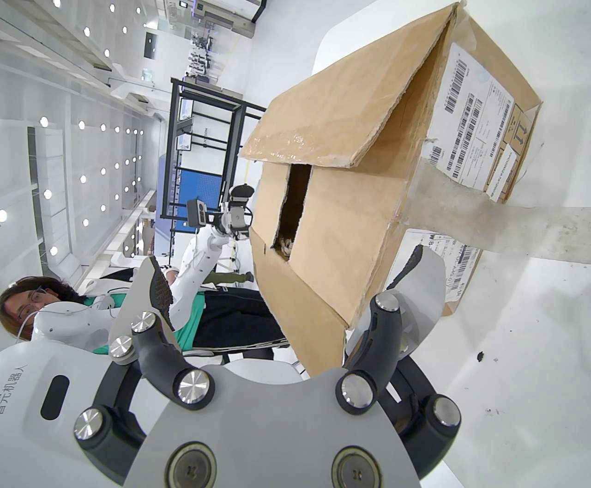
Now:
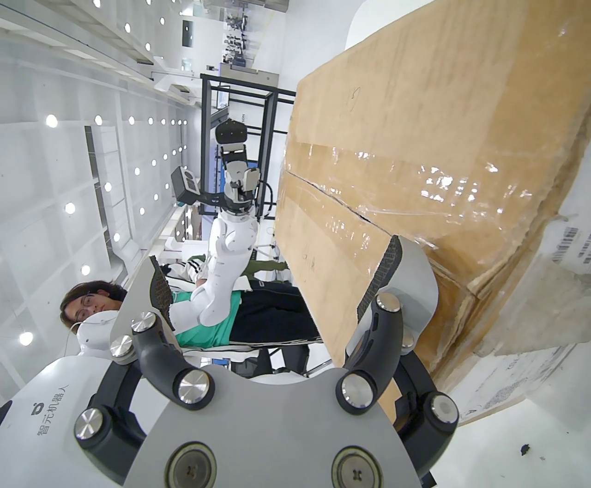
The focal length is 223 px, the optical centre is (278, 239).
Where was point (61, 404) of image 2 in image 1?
[19, 384]
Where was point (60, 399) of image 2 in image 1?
[17, 379]
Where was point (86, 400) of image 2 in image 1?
[47, 381]
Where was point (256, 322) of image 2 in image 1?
[220, 326]
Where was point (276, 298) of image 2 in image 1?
[240, 302]
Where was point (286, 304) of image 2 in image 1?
[250, 309]
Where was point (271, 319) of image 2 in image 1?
[236, 322]
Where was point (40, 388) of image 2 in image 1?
out of view
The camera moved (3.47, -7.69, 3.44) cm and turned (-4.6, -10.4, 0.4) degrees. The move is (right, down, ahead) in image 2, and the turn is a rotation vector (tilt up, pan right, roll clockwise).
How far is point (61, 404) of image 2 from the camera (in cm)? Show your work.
Match in image 1: (19, 384)
Lens distortion: too large to triangulate
Depth by eye ≈ 32.1 cm
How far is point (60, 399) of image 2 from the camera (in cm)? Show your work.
Match in image 1: (17, 379)
Lens distortion: too large to triangulate
Depth by eye ≈ 32.7 cm
